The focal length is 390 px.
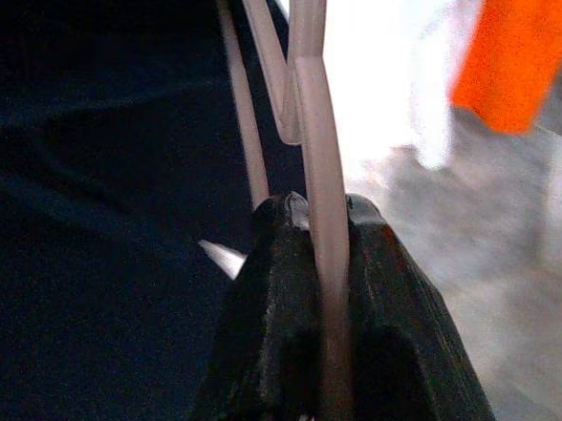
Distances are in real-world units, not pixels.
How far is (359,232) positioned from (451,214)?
0.819 meters

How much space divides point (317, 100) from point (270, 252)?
0.094 feet

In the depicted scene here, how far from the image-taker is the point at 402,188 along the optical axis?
862 millimetres

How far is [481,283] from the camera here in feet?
2.408

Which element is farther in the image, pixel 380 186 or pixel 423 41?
pixel 380 186

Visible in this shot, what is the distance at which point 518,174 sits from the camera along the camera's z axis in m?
0.828

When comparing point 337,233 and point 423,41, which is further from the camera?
point 423,41

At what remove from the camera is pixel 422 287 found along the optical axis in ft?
0.208

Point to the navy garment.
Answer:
(97,214)

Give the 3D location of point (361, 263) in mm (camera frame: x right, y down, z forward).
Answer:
(13, 9, 64)

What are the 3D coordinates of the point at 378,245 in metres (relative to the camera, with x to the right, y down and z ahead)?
(0.017, 0.006, 0.067)

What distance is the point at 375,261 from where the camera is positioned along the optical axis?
0.064 meters

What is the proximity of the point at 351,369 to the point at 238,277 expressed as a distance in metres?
0.024

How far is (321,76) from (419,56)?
62.5 centimetres

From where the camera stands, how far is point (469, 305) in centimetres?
71.6

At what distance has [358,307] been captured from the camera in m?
0.061

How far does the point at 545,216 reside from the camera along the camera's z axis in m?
0.782

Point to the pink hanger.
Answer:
(313, 117)

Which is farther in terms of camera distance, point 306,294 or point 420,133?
point 420,133
